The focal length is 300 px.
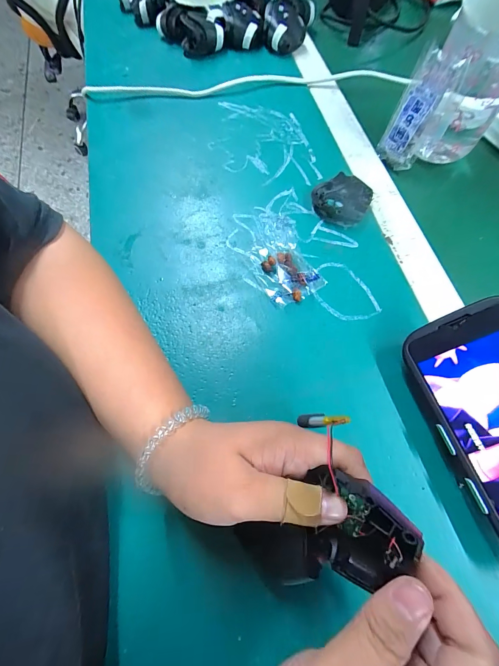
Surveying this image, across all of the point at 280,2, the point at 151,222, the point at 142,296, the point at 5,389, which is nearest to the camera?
the point at 5,389

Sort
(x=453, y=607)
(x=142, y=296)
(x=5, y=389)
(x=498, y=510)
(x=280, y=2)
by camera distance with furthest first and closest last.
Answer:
(x=280, y=2) > (x=142, y=296) > (x=498, y=510) > (x=5, y=389) > (x=453, y=607)

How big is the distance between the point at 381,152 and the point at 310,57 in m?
0.221

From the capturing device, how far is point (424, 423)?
0.239m

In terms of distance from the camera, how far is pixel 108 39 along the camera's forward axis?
0.494 meters

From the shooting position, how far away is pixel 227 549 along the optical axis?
206 mm

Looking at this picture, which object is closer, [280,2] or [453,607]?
[453,607]

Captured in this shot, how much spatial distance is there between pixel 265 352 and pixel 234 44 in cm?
48.5

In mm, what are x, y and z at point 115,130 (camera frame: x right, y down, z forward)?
(-173, -262, 386)

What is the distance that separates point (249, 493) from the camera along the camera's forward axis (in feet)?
0.486

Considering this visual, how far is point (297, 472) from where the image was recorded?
16.1 centimetres

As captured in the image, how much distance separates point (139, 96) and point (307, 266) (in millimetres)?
345

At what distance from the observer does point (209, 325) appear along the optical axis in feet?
0.904

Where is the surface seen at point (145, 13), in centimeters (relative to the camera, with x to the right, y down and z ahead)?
(-16.4, -50.3, 47.0)

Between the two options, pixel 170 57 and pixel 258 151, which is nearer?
pixel 258 151

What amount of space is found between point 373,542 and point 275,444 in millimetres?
67

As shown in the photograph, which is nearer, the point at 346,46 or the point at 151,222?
the point at 151,222

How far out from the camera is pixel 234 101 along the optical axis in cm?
39.9

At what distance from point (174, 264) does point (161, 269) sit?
0.045ft

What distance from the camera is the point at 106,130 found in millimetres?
386

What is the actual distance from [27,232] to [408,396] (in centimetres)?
31.6

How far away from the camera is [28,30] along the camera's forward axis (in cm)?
104.5

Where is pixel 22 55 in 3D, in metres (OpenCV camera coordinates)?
(-1.382, -1.686, 1.816)
